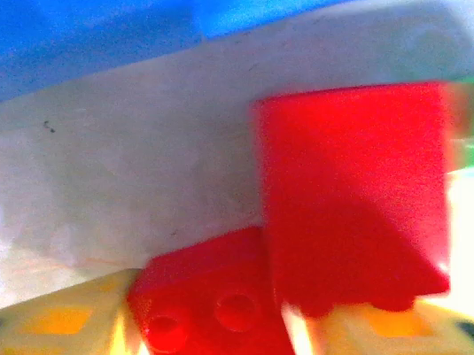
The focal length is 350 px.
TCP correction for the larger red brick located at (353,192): Right by 22 mm, then up by 38 mm.
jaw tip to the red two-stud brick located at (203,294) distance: 23 mm.
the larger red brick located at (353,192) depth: 59 mm.
